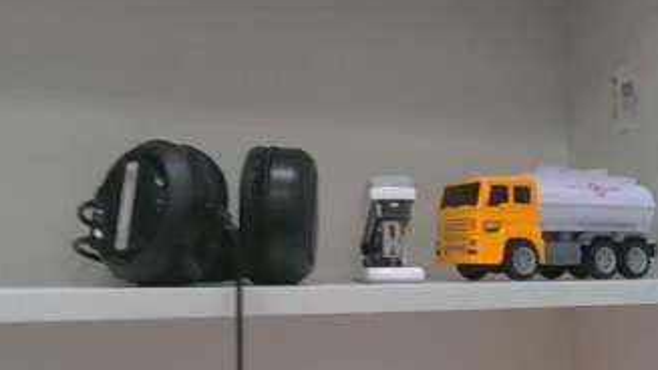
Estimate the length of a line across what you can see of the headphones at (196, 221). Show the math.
Real size ≈ 8.8 cm
Edges: (196, 149), (196, 282)
Apparent size = 282 − 149 = 133 px
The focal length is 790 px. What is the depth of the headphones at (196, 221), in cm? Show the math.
Distance from the camera = focal length × real size / apparent size = 790 × 8.8 / 133 = 52.3 cm
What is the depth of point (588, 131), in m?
0.85
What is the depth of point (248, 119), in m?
0.75
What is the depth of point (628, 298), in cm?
60.3
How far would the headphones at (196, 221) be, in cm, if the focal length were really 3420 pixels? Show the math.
Distance from the camera = focal length × real size / apparent size = 3420 × 8.8 / 133 = 226.3 cm
